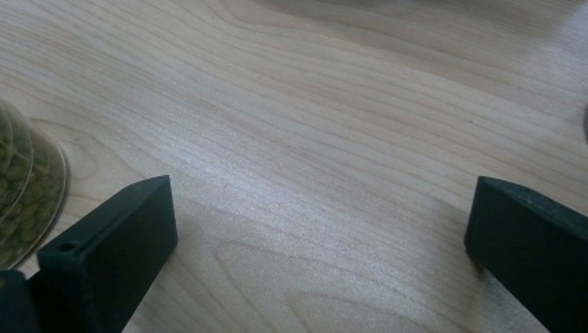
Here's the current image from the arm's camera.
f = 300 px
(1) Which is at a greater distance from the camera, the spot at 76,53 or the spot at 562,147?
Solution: Of the spot at 76,53 and the spot at 562,147, the camera is farther from the spot at 76,53.
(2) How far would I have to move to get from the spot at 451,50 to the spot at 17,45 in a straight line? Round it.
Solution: The spot at 17,45 lies at a distance from the spot at 451,50 of about 21 cm.
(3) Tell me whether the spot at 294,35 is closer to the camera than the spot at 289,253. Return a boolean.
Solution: False
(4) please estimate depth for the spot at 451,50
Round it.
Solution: The camera is separated from the spot at 451,50 by 14 cm.
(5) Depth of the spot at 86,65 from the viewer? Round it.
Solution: The depth of the spot at 86,65 is 14 cm.
